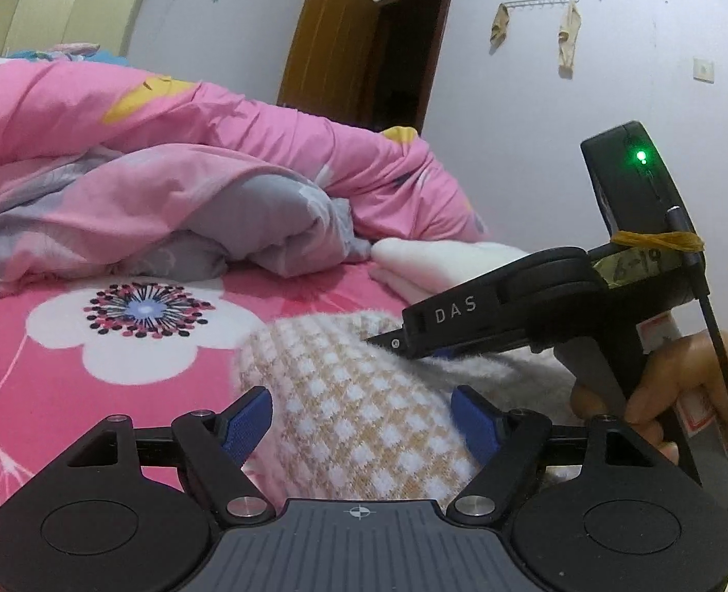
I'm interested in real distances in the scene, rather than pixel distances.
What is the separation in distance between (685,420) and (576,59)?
1.66m

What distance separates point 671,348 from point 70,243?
48.3 cm

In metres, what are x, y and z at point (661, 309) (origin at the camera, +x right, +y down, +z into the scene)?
(0.124, 0.005, 0.126)

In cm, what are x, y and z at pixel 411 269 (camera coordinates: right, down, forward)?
(6.3, -3.6, 51.7)

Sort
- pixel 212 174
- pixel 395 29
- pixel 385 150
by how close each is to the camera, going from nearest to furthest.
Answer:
1. pixel 212 174
2. pixel 385 150
3. pixel 395 29

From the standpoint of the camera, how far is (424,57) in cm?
200.8

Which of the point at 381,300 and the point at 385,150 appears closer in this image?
the point at 381,300

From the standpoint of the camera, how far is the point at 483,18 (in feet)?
5.13

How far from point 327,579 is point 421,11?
107.45 inches

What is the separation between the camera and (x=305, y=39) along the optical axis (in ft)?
6.31

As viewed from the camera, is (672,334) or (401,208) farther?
(401,208)

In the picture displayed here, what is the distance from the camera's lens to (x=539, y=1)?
4.162 feet

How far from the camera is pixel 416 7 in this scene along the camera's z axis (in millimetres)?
2023

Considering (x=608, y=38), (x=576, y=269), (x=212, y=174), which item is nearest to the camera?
(x=576, y=269)

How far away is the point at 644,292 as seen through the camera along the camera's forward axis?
120 mm

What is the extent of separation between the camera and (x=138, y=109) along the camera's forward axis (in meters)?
0.37

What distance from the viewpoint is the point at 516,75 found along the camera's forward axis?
1.46 m

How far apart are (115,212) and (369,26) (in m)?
2.69

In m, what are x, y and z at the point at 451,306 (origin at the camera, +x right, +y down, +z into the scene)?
(0.035, 0.004, 0.153)

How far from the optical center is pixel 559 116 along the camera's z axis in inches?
51.38

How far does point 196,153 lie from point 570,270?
411 mm

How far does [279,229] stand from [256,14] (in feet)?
7.88
